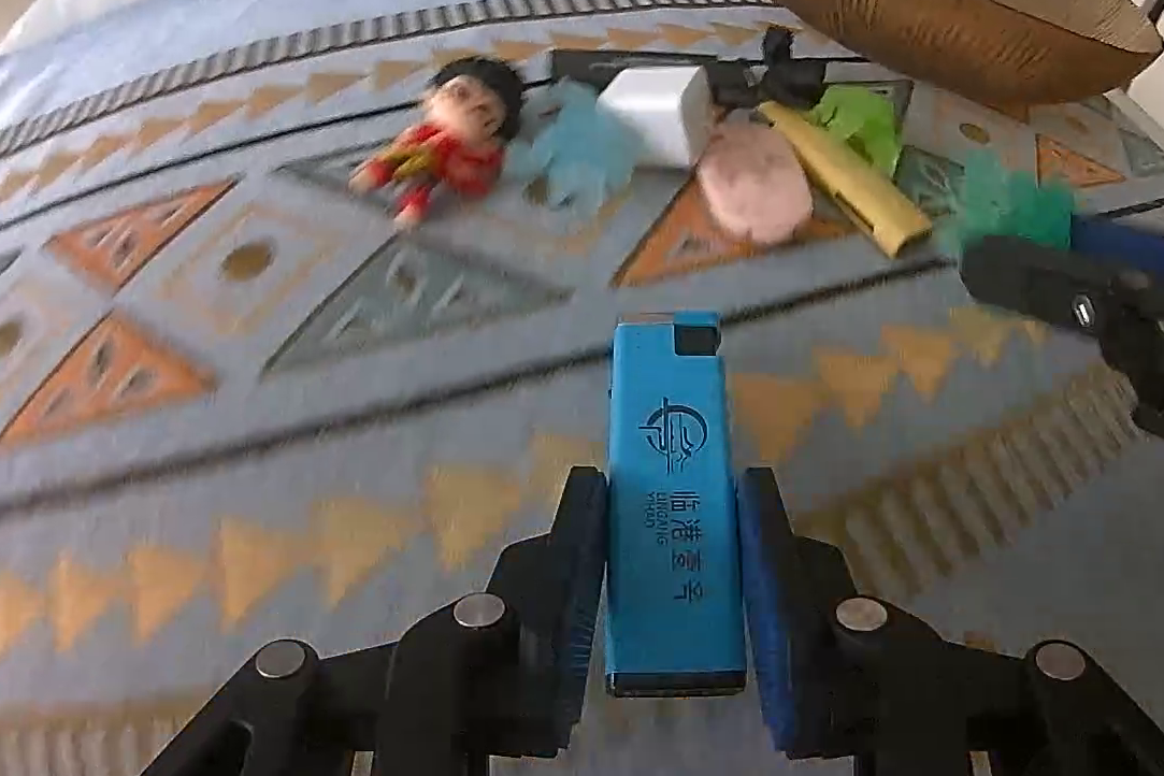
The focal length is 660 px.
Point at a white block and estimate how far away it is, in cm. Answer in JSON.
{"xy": [657, 113], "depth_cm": 19.4}
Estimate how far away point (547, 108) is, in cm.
23.3
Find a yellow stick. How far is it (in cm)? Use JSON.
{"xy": [853, 186], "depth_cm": 21.2}
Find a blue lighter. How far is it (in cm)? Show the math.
Position in the image: (671, 496)
Opposite edges: (608, 504), (736, 504)
Span in pixels = 736 − 608 = 128 px
Physical span ≈ 2.2 cm
Distance = focal length × physical span ÷ span in pixels = 660 × 2.2 ÷ 128 = 11.3 cm
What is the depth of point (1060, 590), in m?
0.14
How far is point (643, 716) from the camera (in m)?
0.11
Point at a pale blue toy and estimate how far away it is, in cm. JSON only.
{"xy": [580, 147], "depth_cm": 19.1}
